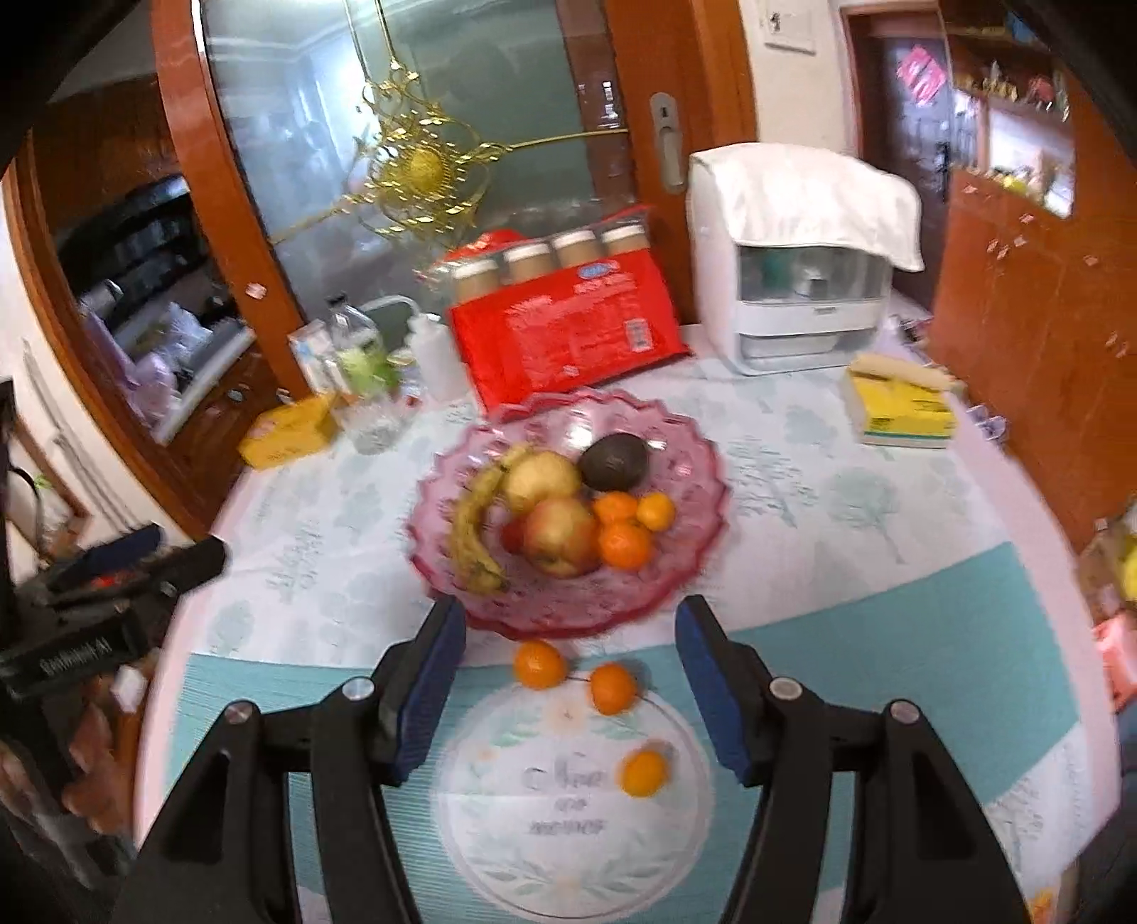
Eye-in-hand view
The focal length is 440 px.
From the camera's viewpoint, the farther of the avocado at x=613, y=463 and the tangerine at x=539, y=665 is the avocado.
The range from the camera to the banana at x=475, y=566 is thirty-two centimetres.
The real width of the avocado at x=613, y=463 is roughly seven centimetres.
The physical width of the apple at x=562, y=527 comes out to six centimetres.
